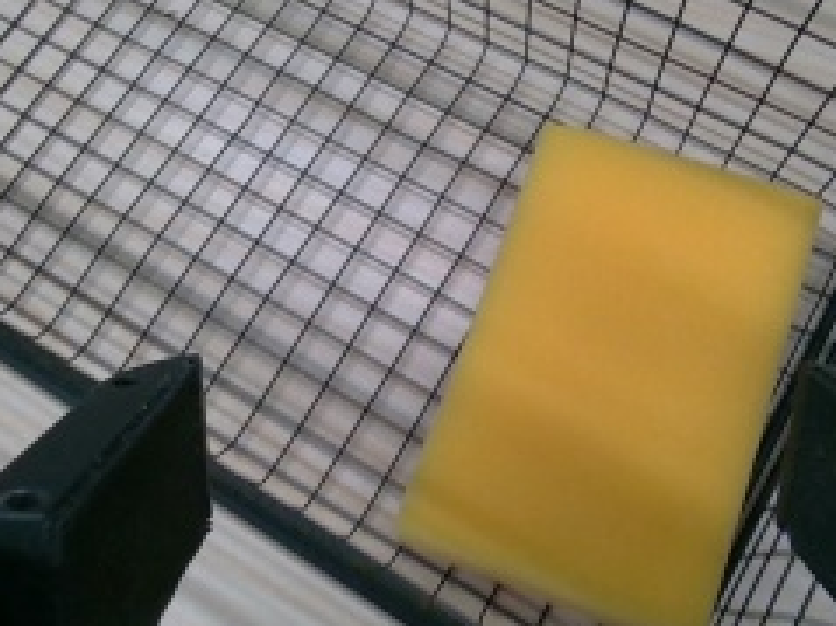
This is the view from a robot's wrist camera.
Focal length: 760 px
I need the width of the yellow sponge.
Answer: Around 6.4 cm
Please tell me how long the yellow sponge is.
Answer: Around 10.2 cm
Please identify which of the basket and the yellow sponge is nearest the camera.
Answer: The yellow sponge
